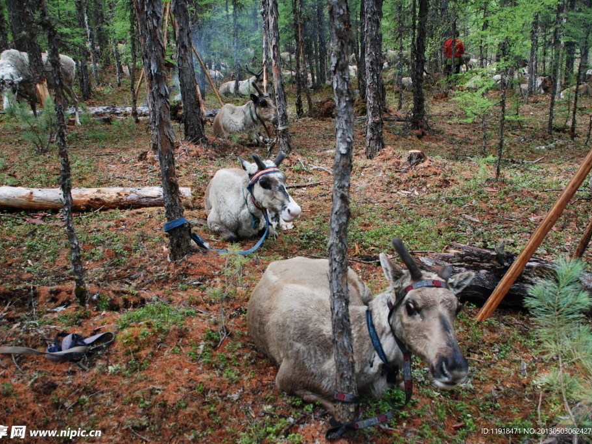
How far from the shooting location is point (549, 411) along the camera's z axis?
11.9 ft

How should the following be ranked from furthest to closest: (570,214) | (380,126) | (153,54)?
(380,126), (570,214), (153,54)

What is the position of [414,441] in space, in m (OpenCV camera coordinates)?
(1.04, 1.92, 3.14)

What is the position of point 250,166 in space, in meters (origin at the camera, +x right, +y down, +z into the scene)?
(-0.90, -1.09, 7.11)

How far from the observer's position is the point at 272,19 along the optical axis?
39.1 ft

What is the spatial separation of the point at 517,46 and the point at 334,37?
10009mm

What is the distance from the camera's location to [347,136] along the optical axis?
8.59 feet

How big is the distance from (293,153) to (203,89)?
16.3 meters

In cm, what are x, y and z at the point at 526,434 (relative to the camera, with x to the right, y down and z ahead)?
(212, 196, 330)

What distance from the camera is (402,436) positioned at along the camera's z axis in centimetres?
317

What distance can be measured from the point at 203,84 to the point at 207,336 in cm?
2660

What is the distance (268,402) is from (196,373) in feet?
2.68

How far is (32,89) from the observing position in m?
15.7

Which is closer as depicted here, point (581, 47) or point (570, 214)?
point (570, 214)

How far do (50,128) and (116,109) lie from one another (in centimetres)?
692

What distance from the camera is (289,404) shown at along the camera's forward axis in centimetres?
350

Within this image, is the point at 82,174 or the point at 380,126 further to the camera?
the point at 380,126

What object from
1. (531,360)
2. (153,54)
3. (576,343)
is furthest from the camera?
(153,54)

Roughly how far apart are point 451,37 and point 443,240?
66.8 ft

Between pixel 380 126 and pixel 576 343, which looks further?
pixel 380 126

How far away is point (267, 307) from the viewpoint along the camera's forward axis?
160 inches

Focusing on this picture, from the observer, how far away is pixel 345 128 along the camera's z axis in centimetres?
261

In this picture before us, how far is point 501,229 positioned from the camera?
25.2 ft
